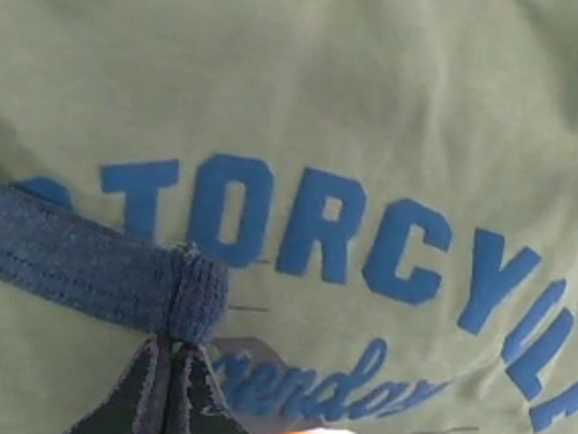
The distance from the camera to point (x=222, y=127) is 19 cm.
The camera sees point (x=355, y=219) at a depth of 21 cm.
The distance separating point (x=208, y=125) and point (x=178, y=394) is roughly 9 cm.
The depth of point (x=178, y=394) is 11 cm.
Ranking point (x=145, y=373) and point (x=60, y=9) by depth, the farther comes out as point (x=60, y=9).
